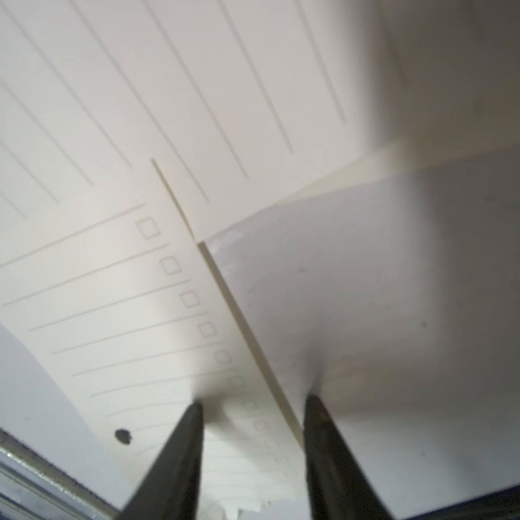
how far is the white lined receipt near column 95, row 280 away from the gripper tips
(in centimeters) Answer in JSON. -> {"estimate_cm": 6.3}
